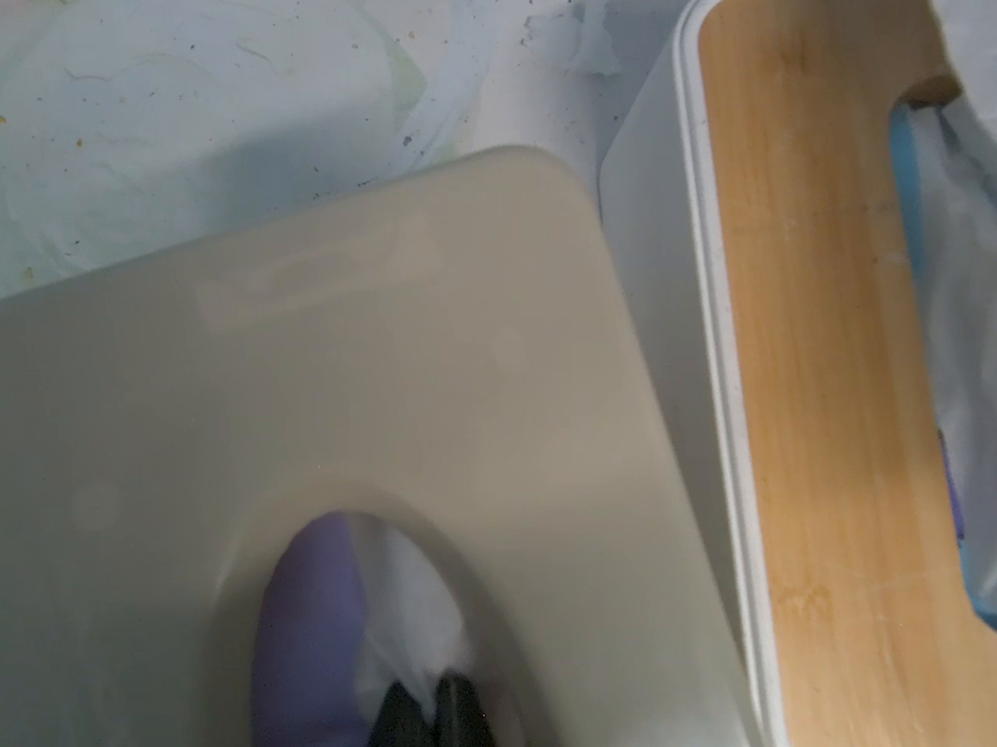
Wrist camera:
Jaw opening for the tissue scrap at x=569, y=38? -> 0.027 m.
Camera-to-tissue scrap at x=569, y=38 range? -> 0.189 m.
